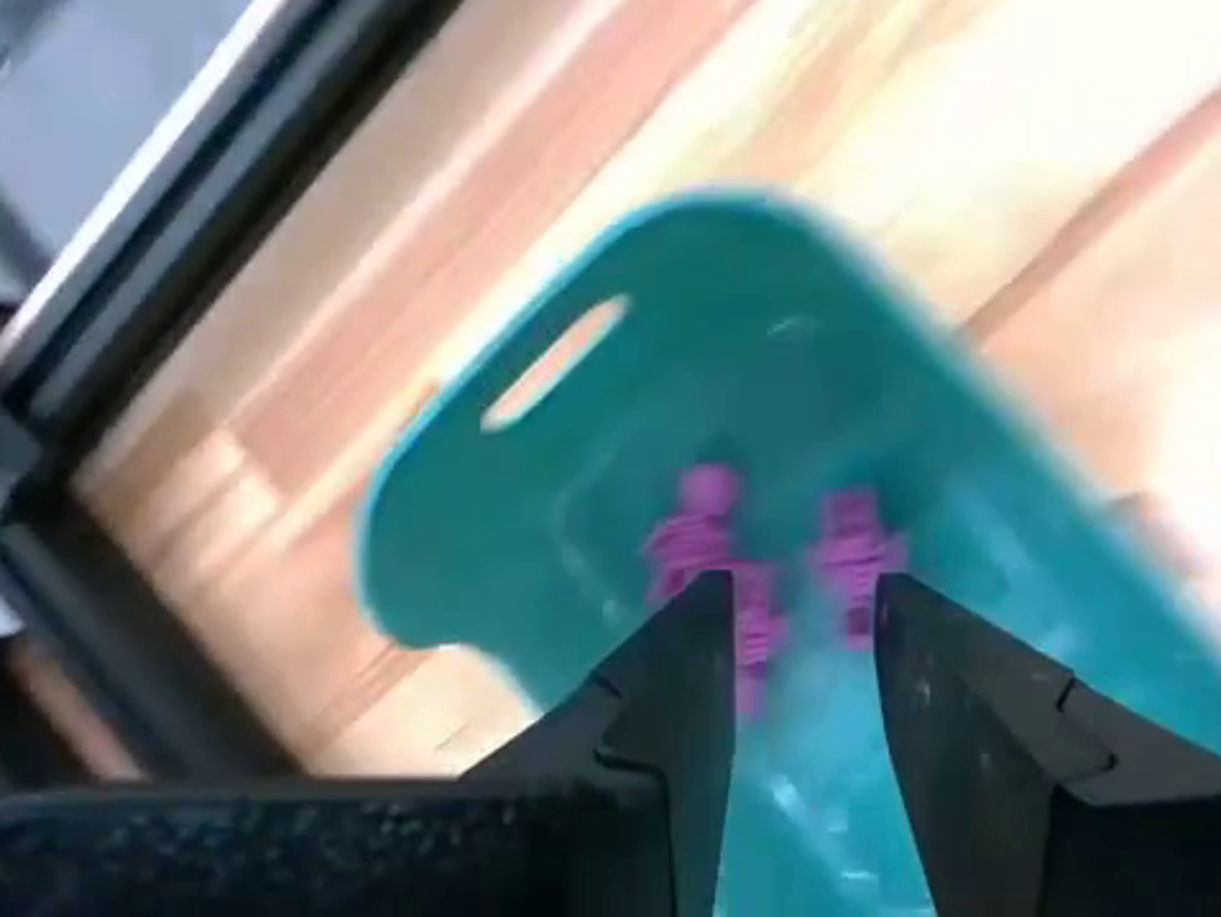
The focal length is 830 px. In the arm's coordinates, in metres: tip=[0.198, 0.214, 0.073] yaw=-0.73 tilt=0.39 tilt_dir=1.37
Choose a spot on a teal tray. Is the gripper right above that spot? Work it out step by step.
Teal tray: at (982, 586)
Where the gripper would land: (847, 552)
Error right in the image ≈ 0.028 m
Error up in the image ≈ -0.007 m
Image right, in the arm's axes = (cos(yaw), sin(yaw)) = (cos(-0.73), sin(-0.73)) = (0.745, -0.667)
Image up, in the arm's axes = (-sin(yaw), cos(yaw)) = (0.667, 0.745)
Move = error right × image right + error up × image up = 0.028 × (0.745, -0.667) + (-0.007) × (0.667, 0.745) = (0.016, -0.024) m
Target = tip + move = (0.198, 0.214) + (0.016, -0.024) = (0.214, 0.190) m
Distance to move = √(0.016² + (-0.024)²) = 0.029 m
Lined up (within 0.02 m)? 0.029 ≥ 0.02, so no
